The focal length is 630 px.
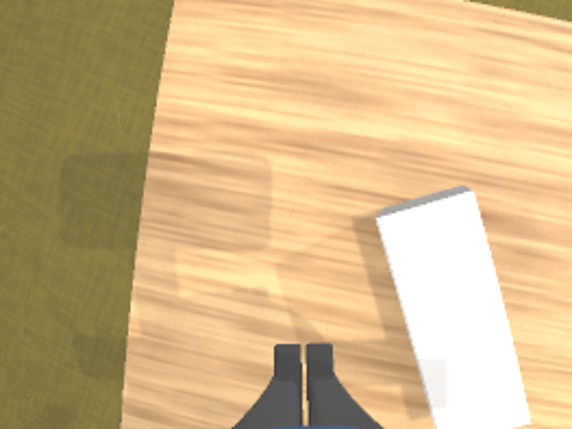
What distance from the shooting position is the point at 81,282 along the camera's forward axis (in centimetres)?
32.1

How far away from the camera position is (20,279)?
330 millimetres

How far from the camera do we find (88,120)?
0.313 m

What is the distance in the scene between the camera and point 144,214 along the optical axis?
310 millimetres

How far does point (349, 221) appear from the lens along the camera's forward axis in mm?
290

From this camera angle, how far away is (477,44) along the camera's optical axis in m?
0.271

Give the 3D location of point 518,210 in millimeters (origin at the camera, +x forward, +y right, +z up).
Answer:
(274, 106, 2)

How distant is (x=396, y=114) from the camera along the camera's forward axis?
282 millimetres

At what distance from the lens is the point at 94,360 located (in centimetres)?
32.4

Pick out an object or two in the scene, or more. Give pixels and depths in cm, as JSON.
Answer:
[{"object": "block", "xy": [455, 314], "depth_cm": 23.3}]
